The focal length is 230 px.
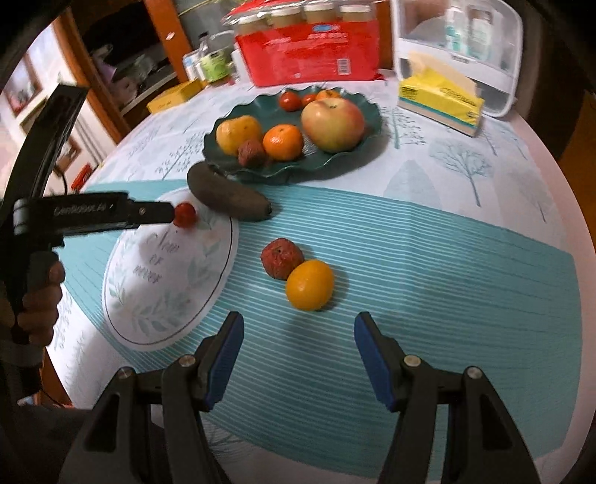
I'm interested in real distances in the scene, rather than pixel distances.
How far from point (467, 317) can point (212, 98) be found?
66.8 centimetres

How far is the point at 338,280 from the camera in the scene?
0.561 ft

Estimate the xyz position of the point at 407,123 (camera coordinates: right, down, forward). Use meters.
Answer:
(0.159, -0.193, 0.263)

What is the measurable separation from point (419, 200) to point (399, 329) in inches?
4.97

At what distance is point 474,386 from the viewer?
0.054 metres

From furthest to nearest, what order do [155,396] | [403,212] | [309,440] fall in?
[403,212] → [309,440] → [155,396]

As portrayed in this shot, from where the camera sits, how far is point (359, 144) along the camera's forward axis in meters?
0.215

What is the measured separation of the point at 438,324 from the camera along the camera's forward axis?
0.457 ft

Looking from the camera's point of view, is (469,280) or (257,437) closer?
(257,437)

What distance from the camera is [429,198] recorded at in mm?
194

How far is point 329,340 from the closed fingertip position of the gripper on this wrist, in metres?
0.037

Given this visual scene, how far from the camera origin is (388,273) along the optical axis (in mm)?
166

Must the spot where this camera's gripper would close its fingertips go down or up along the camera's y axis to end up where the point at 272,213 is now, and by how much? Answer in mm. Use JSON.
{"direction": "up", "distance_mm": 77}

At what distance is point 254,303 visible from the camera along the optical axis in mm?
173

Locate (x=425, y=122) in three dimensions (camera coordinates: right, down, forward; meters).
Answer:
(0.191, -0.201, 0.261)

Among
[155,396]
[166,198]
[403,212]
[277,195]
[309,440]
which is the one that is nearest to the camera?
[155,396]

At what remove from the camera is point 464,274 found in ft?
0.497

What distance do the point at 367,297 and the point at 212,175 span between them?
191 millimetres

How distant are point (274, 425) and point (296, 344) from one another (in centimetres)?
6.3

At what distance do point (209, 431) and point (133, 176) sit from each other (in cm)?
43.1

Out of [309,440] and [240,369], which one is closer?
[309,440]

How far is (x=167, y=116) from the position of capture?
18.86 inches

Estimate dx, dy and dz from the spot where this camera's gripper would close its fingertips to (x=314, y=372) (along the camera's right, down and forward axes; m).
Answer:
(0.010, 0.043, 0.012)

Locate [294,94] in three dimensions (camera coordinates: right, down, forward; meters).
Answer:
(-0.007, -0.258, 0.297)

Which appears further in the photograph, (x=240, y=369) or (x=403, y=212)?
(x=403, y=212)

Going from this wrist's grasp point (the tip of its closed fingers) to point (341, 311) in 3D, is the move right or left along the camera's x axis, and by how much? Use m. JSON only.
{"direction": "right", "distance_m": 0.030}

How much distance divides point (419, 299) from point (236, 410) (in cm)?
15.8
